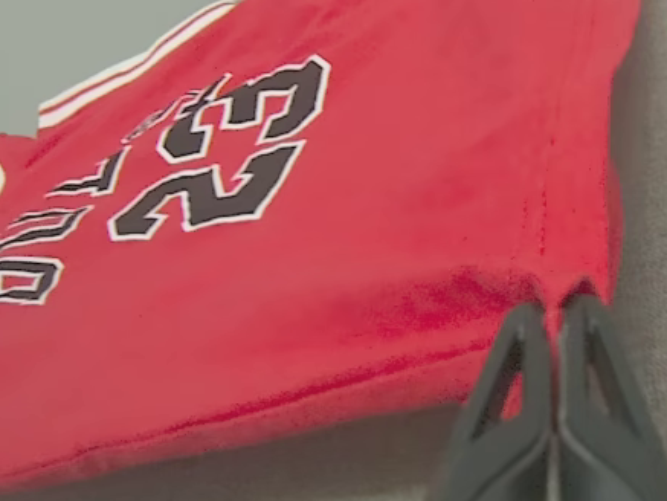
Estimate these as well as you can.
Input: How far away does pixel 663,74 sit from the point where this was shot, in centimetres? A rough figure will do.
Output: About 19 cm.
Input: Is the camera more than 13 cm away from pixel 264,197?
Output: Yes.
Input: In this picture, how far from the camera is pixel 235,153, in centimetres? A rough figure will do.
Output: The camera is 29 cm from pixel 235,153.
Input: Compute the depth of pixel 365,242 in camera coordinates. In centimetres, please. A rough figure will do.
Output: Depth: 20 cm.
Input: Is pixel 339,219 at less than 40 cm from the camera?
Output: Yes.
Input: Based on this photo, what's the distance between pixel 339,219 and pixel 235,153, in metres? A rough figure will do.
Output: Looks like 0.09 m.
